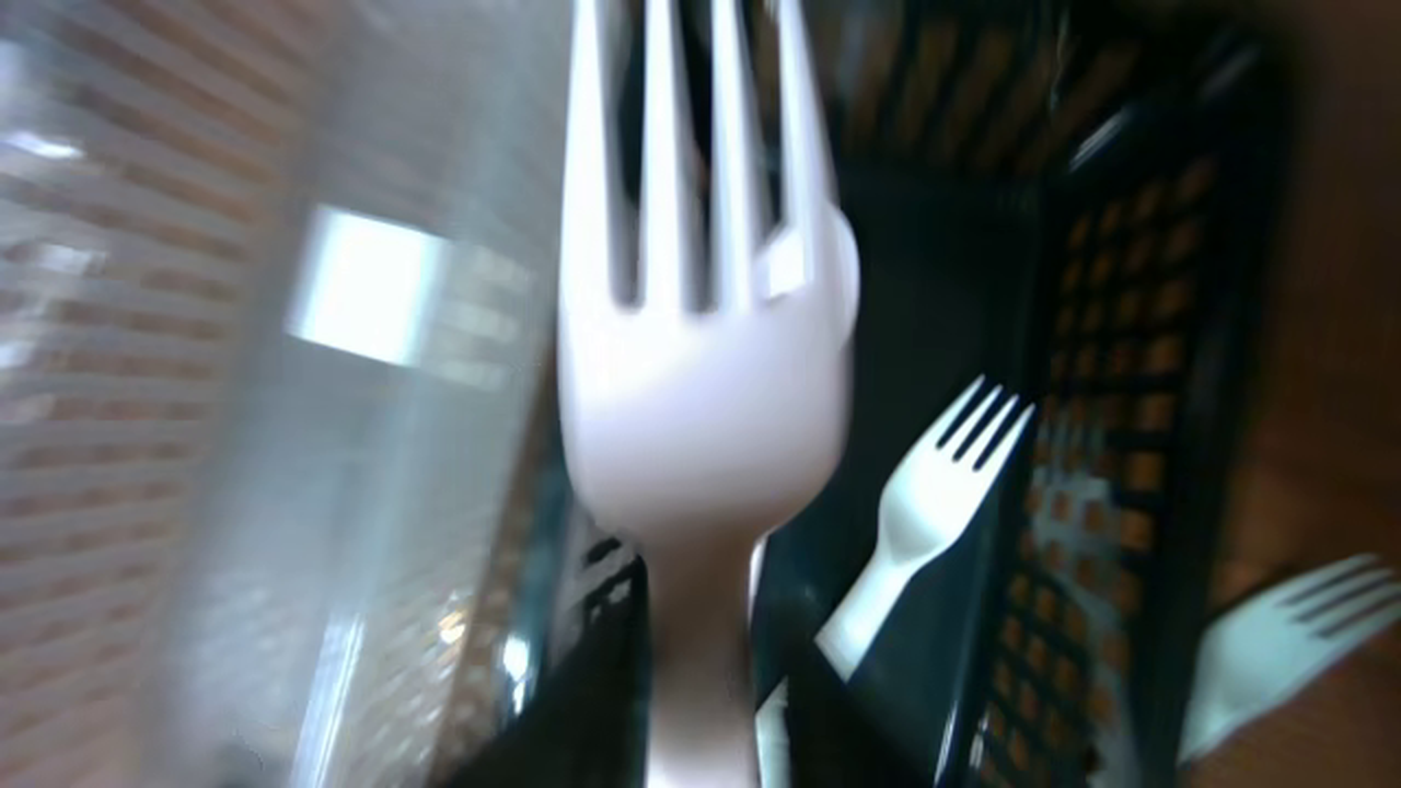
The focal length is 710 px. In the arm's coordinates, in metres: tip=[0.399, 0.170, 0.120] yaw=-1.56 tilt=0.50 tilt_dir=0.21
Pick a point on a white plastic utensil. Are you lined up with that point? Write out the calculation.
White plastic utensil: at (942, 482)
Where the gripper would land: (738, 529)
Offset right in the image: about 0.061 m
Offset up in the image: about 0.015 m
Image right, in the arm's axes = (cos(yaw), sin(yaw)) = (cos(-1.56), sin(-1.56)) = (0.011, -1.000)
Image up, in the arm's axes = (-sin(yaw), cos(yaw)) = (1.000, 0.011)
Move = offset right * image right + offset up * image up = 0.061 * (0.011, -1.000) + 0.015 * (1.000, 0.011) = (0.016, -0.061) m
Target = tip + move = (0.399, 0.170) + (0.016, -0.061) = (0.415, 0.109) m
Length of the move = sqrt(0.016^2 + (-0.061)^2) = 0.063 m
Lined up (within 0.02 m)? 0.063 >= 0.02, so no
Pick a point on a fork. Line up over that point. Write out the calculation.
Fork: at (1286, 635)
Where the gripper would land: (738, 529)
Offset right in the image: about 0.161 m
Offset up in the image: about -0.029 m
Image right, in the arm's axes = (cos(yaw), sin(yaw)) = (cos(-1.56), sin(-1.56)) = (0.011, -1.000)
Image up, in the arm's axes = (-sin(yaw), cos(yaw)) = (1.000, 0.011)
Move = offset right * image right + offset up * image up = 0.161 * (0.011, -1.000) + (-0.029) * (1.000, 0.011) = (-0.027, -0.161) m
Target = tip + move = (0.399, 0.170) + (-0.027, -0.161) = (0.372, 0.009) m
Length of the move = sqrt((-0.027)^2 + (-0.161)^2) = 0.163 m
Lined up before the move (within 0.02 m)? 0.163 >= 0.02, so no
